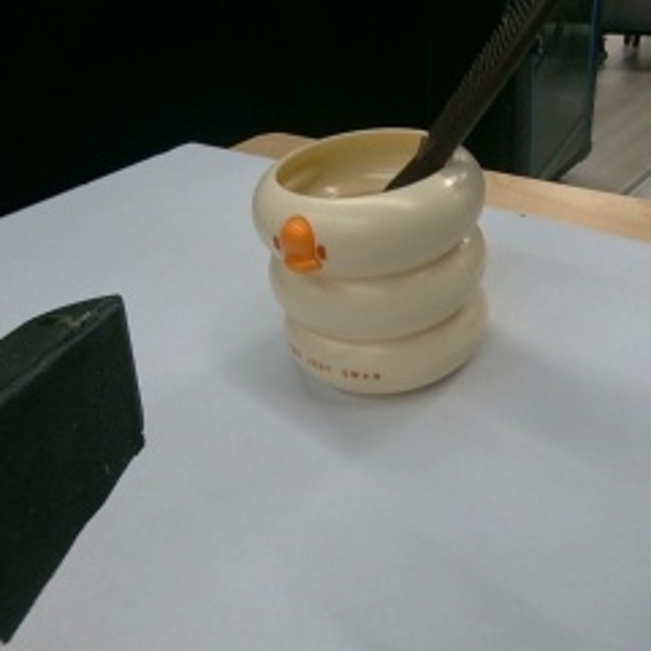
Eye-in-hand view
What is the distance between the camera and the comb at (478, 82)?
Roughly 220 mm.
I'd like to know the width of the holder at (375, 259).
Roughly 96 mm.
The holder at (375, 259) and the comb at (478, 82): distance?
Roughly 76 mm.
